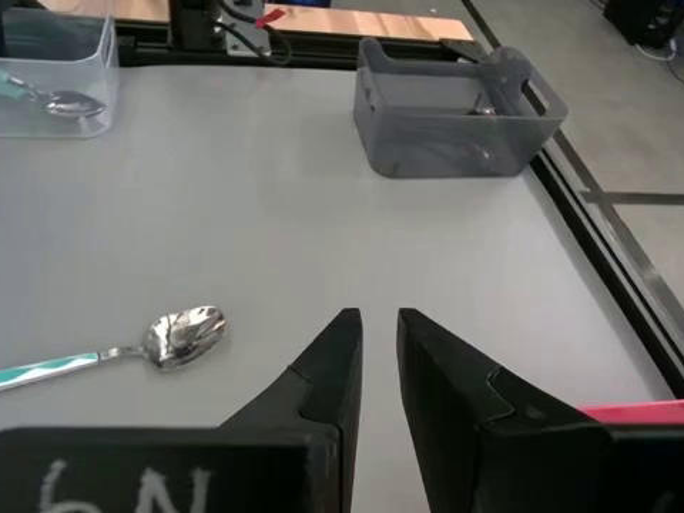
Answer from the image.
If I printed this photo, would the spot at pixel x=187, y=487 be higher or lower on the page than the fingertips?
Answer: Lower.
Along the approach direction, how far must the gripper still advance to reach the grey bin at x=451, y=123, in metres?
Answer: 0.344 metres.
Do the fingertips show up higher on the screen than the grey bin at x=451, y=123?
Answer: No.
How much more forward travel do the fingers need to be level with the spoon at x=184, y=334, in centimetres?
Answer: 17.4 centimetres.
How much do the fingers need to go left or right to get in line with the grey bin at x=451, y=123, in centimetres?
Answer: 8.7 centimetres right.
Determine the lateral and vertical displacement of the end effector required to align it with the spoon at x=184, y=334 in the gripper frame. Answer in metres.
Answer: 0.118 metres left, 0.105 metres down.
